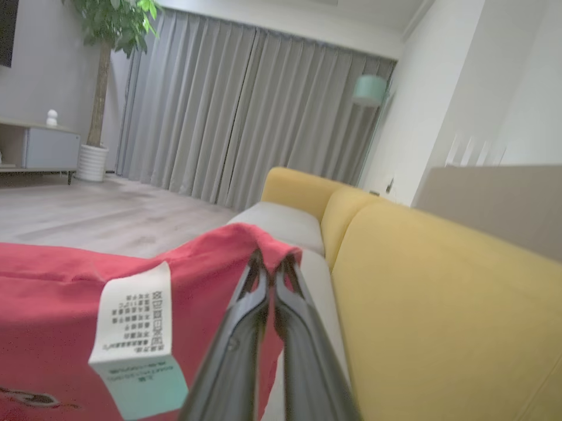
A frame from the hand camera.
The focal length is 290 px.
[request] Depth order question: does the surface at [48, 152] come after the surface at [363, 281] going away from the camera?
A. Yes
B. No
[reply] A.
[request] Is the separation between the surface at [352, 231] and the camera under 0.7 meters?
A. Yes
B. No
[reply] B.
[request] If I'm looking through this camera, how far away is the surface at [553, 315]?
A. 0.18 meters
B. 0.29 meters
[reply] B.
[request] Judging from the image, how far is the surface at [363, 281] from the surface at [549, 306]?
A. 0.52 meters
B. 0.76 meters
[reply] A.
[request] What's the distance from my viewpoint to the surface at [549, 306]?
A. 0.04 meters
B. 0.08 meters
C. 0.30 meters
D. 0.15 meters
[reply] C.
